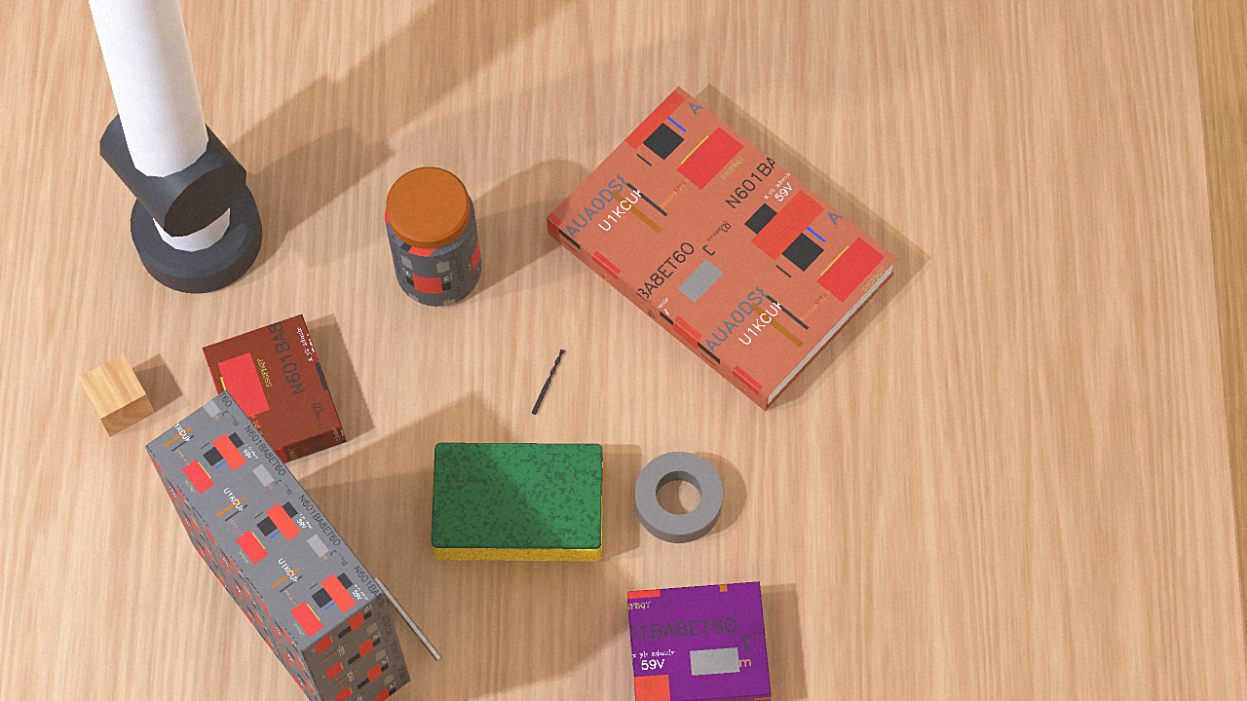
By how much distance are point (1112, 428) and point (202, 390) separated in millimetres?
638

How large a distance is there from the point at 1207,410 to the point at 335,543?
2.090ft

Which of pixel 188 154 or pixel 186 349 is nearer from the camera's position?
pixel 188 154

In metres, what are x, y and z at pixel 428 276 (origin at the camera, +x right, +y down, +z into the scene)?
(-0.135, -0.051, 1.868)

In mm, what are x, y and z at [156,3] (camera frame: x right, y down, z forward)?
(-279, -208, 1612)

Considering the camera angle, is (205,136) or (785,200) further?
(785,200)

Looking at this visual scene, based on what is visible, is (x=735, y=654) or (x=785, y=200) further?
(x=785, y=200)

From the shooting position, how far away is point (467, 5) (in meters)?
2.02

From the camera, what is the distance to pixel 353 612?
162.7cm

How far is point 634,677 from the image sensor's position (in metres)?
1.79

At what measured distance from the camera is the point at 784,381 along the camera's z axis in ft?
6.18

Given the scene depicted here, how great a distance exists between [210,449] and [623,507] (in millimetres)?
324

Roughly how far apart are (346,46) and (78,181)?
22.1 cm

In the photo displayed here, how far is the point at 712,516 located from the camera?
183.9cm

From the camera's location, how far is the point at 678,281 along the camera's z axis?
74.70 inches

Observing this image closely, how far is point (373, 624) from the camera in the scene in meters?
1.67

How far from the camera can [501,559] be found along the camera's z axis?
1843mm
